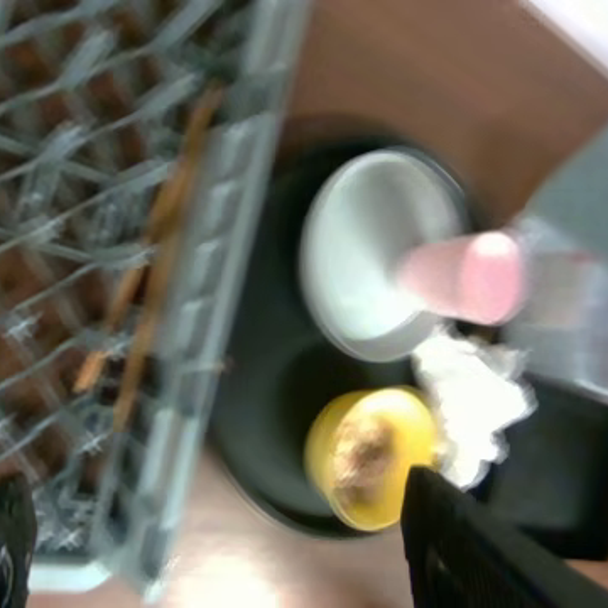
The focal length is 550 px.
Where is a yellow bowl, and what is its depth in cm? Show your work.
Pixel: (396, 404)
Edges: (335, 509), (403, 387)
Span in pixels = sqrt((403 - 335)**2 + (509 - 387)**2) = 140 px
Real span ~ 11.8 cm
Distance = focal length * real span / span in pixels = 550 * 11.8 / 140 = 46.4 cm
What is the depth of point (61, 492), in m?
0.370
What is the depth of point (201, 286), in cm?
35.2
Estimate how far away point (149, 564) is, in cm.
32.4
